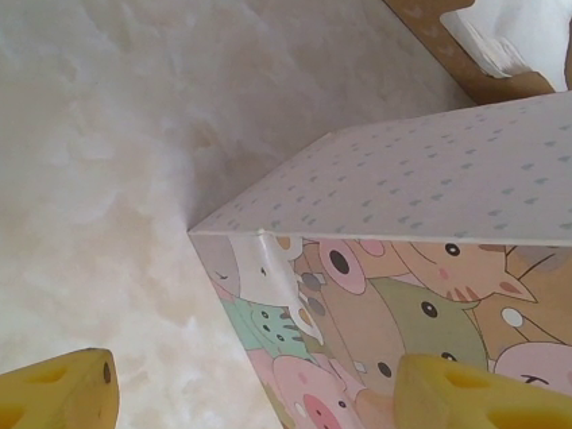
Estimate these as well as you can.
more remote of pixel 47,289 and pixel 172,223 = Pixel 172,223
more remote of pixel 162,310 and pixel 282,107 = Pixel 282,107
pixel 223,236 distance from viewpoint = 0.221 m
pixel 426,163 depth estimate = 0.194 m
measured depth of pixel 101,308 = 0.213 m
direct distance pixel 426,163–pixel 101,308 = 0.139 m
